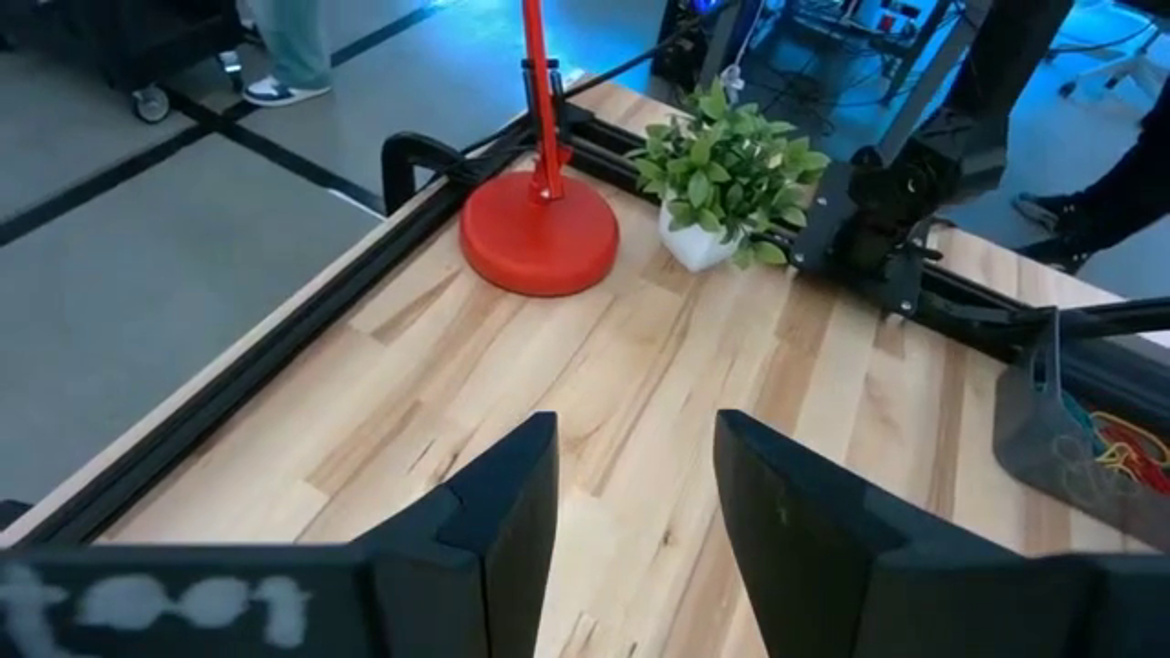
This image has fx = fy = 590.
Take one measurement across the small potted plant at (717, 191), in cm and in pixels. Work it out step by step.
True span ≈ 14.9 cm
Endpoints: (677, 259), (763, 117)
Span in pixels = √((763 - 677)² + (259 - 117)²) = 166 px
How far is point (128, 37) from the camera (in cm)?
171.9
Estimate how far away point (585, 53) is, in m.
2.578
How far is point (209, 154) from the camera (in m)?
1.814
